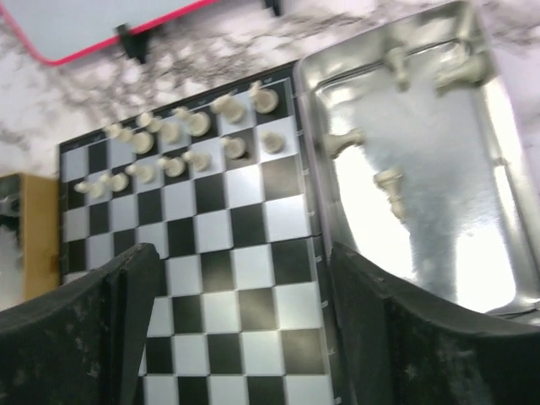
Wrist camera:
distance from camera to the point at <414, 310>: 8 centimeters.
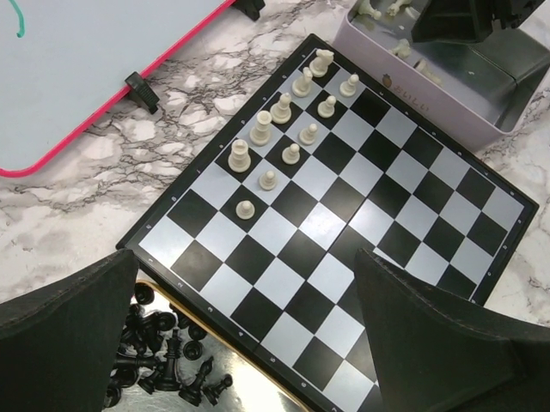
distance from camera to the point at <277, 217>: 33 centimeters.
